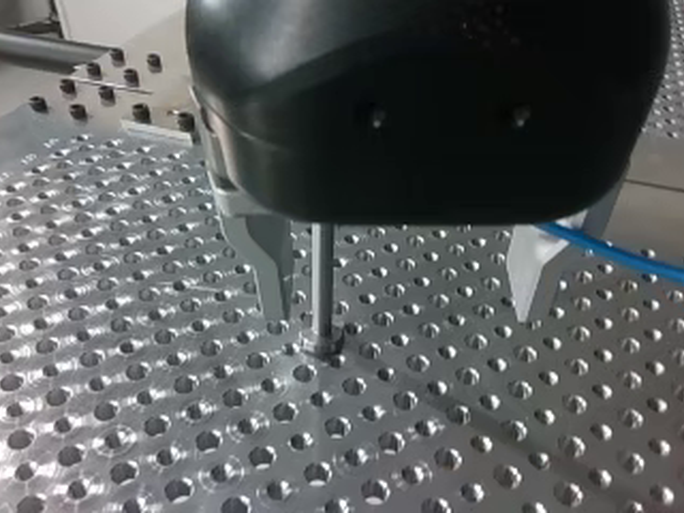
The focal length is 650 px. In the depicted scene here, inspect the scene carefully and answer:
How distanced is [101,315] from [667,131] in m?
0.36

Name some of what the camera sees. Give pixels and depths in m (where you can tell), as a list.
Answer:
- post (323,283): 0.242 m
- cable (663,268)

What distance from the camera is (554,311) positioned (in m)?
0.28

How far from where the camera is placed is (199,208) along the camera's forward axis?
340 millimetres

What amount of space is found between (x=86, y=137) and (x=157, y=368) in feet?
0.66

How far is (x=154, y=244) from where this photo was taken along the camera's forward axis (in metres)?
0.31

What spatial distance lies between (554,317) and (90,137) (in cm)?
28.3

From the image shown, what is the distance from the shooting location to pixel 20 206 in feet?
1.10

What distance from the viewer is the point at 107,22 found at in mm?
1811

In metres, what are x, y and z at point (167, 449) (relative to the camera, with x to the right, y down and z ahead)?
(-0.060, 0.066, 0.223)

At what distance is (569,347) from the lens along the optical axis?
0.27 m

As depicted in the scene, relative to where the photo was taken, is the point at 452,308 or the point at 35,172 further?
the point at 35,172

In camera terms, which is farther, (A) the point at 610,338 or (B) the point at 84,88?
(B) the point at 84,88

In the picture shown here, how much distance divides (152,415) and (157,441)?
0.46 inches

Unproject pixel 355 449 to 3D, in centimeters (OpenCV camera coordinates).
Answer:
(0.5, 6.7, 22.4)

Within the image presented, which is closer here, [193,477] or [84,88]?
[193,477]

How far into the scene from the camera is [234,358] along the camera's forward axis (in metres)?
0.26

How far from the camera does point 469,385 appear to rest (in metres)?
0.25
